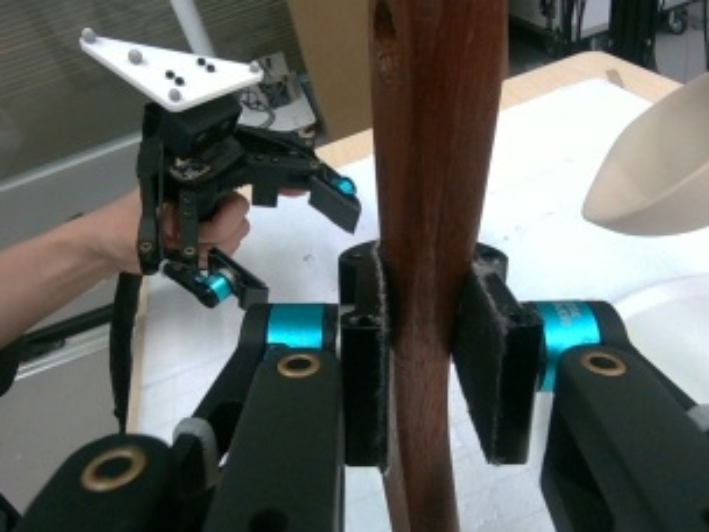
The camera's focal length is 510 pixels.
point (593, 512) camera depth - 0.07 metres
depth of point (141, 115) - 2.49 metres
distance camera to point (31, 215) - 2.20 metres
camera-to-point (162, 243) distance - 0.29 metres
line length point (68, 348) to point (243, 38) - 1.56 metres
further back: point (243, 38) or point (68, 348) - Point (243, 38)
